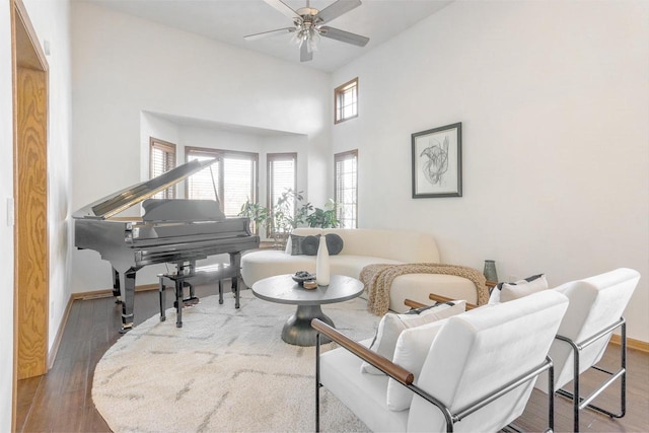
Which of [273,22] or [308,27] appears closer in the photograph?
[308,27]

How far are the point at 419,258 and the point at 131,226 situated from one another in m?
3.36

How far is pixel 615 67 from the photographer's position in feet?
9.52

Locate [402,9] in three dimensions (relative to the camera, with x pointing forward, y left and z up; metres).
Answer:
(4.46, -1.05, 2.80)

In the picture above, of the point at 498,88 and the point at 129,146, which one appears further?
the point at 129,146

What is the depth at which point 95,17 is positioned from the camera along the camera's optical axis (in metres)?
4.33

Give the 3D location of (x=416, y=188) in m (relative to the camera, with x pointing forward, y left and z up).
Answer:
(4.82, -1.34, 0.42)

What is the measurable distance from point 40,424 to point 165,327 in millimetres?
1416

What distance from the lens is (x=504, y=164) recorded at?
12.4 ft

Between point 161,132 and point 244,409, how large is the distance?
15.0 feet

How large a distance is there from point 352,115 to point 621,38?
391 centimetres

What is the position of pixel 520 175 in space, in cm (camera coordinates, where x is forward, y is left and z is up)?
(362, -215, 45)

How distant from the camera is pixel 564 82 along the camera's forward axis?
323cm

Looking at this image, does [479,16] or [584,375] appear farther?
[479,16]

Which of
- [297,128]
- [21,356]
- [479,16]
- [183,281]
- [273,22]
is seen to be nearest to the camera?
[21,356]

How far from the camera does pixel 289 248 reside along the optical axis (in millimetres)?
5000

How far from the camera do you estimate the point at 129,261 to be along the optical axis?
303 cm

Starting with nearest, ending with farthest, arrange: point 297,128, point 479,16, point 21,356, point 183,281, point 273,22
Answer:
point 21,356
point 183,281
point 479,16
point 273,22
point 297,128

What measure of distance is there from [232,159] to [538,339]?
5.75 metres

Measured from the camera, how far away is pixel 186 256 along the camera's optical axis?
3434mm

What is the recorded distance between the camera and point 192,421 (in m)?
1.84

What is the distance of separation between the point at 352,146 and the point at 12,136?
4980 millimetres

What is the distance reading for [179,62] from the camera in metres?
4.98
